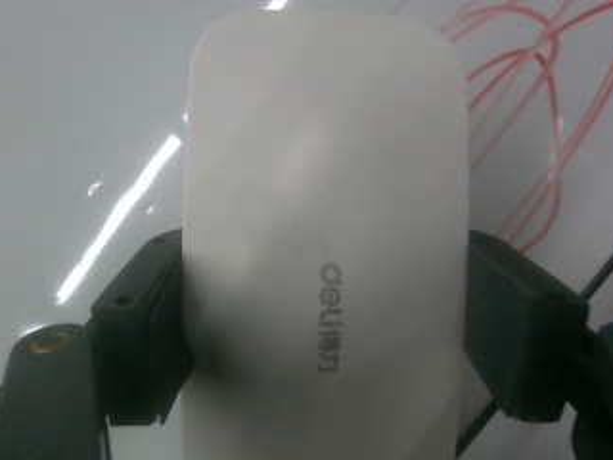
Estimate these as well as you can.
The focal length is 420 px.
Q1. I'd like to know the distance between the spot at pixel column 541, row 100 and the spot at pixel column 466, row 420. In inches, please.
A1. 3.8 in.

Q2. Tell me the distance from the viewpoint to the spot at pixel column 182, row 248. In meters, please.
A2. 0.078 m.

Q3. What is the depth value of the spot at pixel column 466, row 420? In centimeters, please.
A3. 12.2 cm.

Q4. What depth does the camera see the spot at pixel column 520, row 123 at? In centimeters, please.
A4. 12.4 cm.

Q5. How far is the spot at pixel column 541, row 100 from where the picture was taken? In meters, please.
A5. 0.125 m.

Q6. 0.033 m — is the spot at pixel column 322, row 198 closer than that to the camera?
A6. No.

